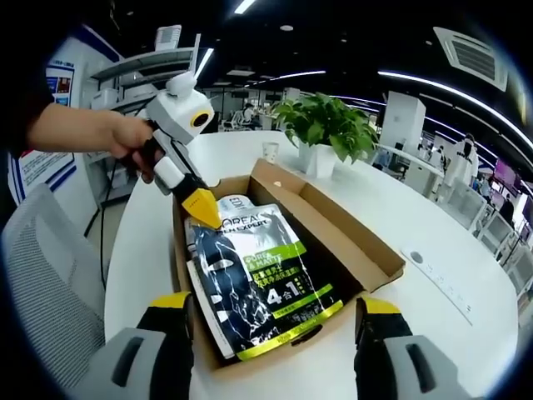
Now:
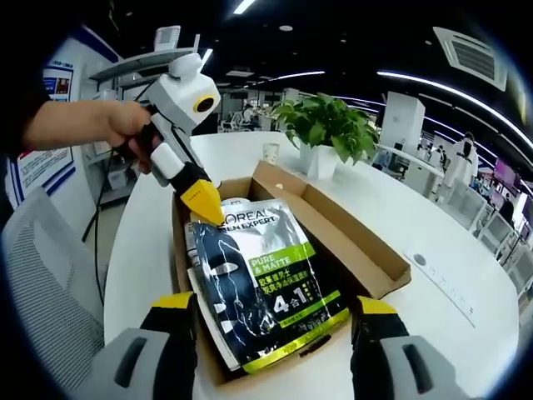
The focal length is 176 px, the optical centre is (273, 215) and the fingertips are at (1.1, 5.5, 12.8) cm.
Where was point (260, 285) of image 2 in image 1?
[254, 279]
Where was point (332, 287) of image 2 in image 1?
[325, 281]
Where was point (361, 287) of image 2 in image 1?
[355, 282]
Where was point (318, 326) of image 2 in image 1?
[312, 317]
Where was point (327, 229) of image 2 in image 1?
[324, 226]
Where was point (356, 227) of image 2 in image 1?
[354, 225]
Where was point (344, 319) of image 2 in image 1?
[336, 311]
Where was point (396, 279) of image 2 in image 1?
[391, 275]
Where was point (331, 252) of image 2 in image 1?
[328, 248]
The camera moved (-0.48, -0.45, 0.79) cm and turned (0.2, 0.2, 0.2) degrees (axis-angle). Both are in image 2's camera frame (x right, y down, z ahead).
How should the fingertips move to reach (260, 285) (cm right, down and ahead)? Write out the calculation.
Match in image 1: (254, 279)
Lens distortion: small
Corrected for the turn = (254, 279) rotated by (-0.2, -0.2, -0.2) degrees = (254, 280)
Disparity in x = 254 - 260 = -6 px, too small to triangulate
Depth: about 15.1 cm
Right of the camera: about -1.1 cm
Down from the camera: about 6.4 cm
From the fingertips = (right, down, depth) - fingertips = (-1.1, 6.4, 15.1) - (1.1, 5.5, 12.8) = (-2.2, 0.9, 2.3) cm
Would closing now pinch that exact spot? no
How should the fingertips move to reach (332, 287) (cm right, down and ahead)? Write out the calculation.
Match in image 1: (325, 281)
Lens distortion: small
Corrected for the turn = (325, 281) rotated by (-0.2, -0.2, -0.2) degrees = (325, 281)
Disparity in x = 325 - 332 = -7 px, too small to triangulate
Depth: about 16.7 cm
Right of the camera: about 6.2 cm
Down from the camera: about 7.6 cm
From the fingertips = (right, down, depth) - fingertips = (6.2, 7.6, 16.7) - (1.1, 5.5, 12.8) = (5.1, 2.1, 3.9) cm
Would closing now pinch that exact spot? no
